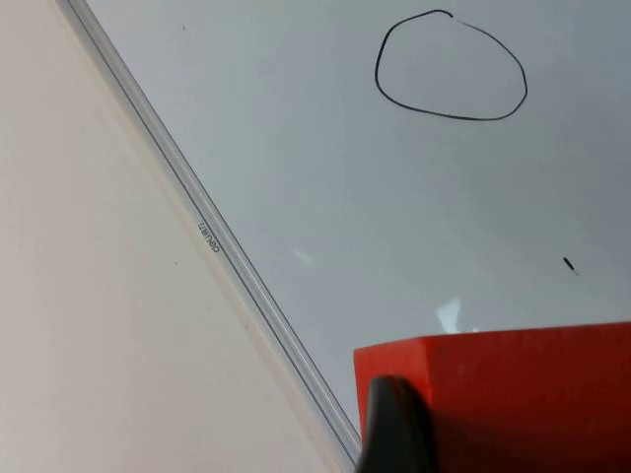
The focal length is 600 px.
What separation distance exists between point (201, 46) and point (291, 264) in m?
0.174

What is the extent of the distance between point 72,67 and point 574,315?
0.368 metres

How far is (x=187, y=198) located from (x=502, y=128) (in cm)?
22.0

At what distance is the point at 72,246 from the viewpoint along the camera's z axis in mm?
371

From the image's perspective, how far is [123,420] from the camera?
1.104ft

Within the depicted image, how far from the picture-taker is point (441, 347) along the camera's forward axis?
0.367 feet

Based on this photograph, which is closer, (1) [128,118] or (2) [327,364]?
(2) [327,364]

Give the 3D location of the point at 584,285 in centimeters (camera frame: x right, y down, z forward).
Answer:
(16.7, 2.4, 38.4)

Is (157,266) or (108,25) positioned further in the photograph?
(108,25)

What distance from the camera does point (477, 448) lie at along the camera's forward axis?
110mm

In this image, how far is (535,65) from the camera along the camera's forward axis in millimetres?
444

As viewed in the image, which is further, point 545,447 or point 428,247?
point 428,247

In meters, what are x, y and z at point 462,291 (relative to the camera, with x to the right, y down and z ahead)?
(0.089, 0.027, 0.376)

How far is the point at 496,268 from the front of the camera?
0.383 m

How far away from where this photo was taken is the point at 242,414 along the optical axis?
1.123ft

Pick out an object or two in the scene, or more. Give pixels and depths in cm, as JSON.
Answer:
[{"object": "red cube", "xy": [502, 400], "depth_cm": 11.0}]

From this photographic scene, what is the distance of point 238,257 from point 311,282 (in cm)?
4.8

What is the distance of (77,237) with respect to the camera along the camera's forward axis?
1.226 ft
